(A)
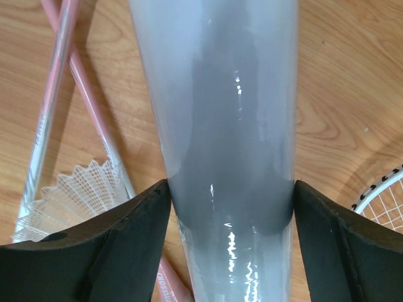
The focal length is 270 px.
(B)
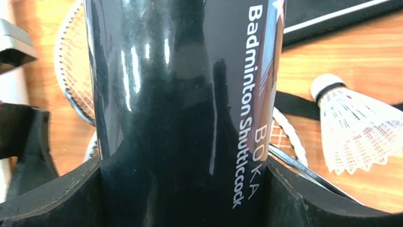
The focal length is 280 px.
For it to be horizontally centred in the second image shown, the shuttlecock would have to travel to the left.
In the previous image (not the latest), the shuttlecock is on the left.
